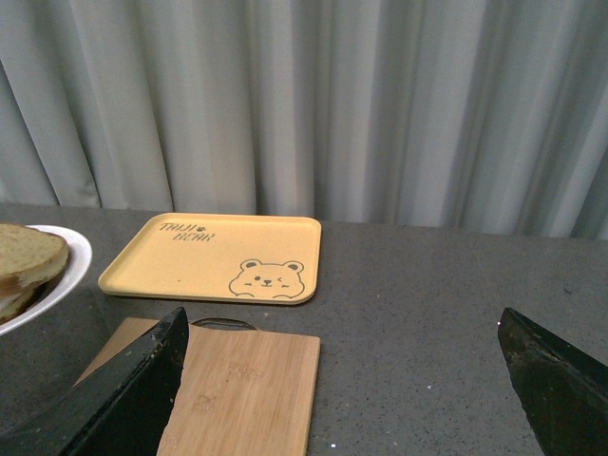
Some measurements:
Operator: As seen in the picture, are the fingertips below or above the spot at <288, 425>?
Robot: Above
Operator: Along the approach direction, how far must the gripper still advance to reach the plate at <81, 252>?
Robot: 23.9 cm
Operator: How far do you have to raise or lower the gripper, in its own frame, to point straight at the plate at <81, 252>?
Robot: Down 13.6 cm
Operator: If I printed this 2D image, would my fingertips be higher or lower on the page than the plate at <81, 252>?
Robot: Lower
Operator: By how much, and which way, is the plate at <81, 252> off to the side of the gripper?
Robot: Left 23.2 cm
